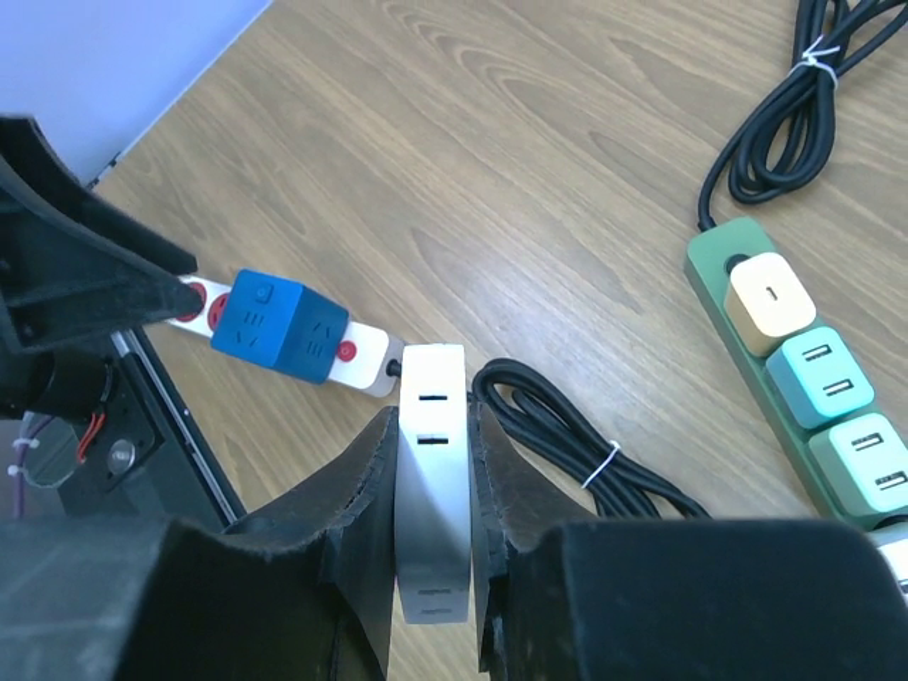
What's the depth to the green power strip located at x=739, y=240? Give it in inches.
13.2 inches.
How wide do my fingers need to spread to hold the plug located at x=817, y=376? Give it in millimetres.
36 millimetres.
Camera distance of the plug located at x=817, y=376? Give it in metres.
0.256 metres.
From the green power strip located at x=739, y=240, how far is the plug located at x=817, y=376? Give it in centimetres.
11.1 centimetres.
